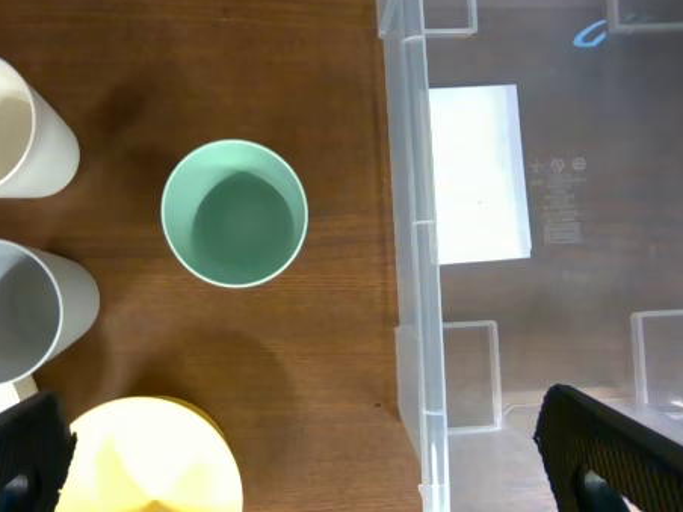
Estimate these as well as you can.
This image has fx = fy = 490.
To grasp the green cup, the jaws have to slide left.
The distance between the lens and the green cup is 33.4 cm.
